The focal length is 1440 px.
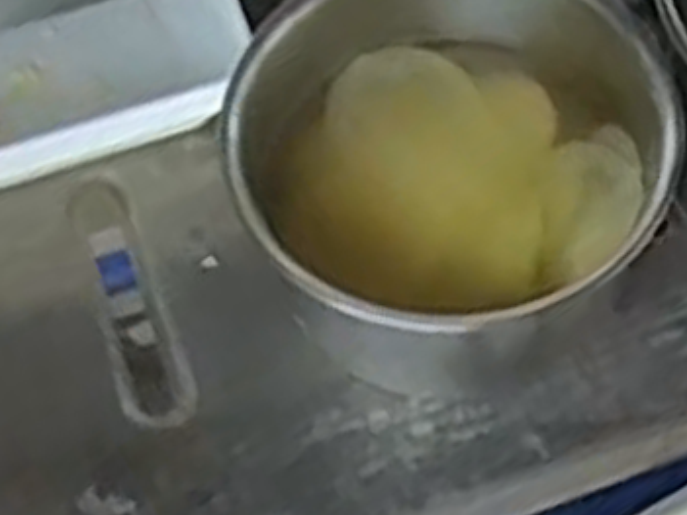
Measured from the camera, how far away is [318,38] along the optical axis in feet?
1.978

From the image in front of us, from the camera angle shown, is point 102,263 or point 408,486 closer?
point 408,486

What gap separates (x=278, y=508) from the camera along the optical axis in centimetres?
57.2

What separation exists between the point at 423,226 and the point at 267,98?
0.084 m

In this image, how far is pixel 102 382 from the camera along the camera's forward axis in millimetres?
607

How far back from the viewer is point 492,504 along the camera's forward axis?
585mm

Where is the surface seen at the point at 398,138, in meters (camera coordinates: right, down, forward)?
(0.023, -0.050, 0.602)

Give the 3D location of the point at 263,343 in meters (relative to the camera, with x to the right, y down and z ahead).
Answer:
(-0.034, 0.036, 0.607)

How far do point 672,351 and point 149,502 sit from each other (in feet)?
0.731

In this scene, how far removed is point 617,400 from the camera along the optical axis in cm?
59.7

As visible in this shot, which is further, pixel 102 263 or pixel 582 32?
pixel 102 263

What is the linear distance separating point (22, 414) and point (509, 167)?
8.92 inches

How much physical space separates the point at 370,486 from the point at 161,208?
16.2 cm

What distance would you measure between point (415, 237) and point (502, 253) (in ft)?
0.118

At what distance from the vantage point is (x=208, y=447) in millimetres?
588

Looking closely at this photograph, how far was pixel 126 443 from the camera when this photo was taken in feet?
1.942

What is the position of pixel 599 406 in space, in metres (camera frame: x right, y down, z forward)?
(0.106, 0.062, 0.596)

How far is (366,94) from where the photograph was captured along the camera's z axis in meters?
0.606

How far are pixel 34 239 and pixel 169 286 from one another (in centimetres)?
7.0

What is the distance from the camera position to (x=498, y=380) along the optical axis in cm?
59.4
